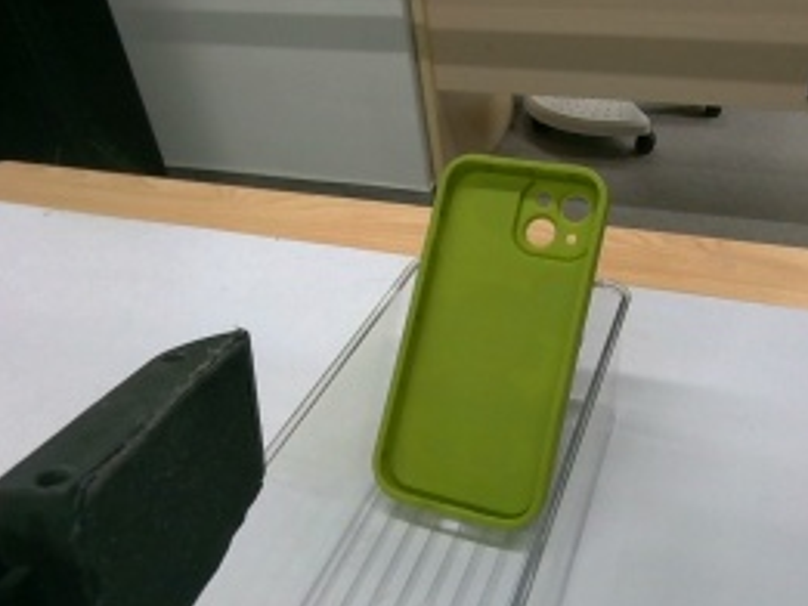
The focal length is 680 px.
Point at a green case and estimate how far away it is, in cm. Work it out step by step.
Pixel: (512, 245)
Opposite edges: (451, 513), (533, 161)
Apparent size = sqrt((533 - 451)^2 + (513 - 161)^2) = 361 px
Physical size ≈ 15.6 cm
Depth = focal length * physical size / apparent size = 680 * 15.6 / 361 = 29.4 cm
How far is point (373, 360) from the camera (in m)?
0.365
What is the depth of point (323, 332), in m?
0.387
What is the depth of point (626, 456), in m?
0.303
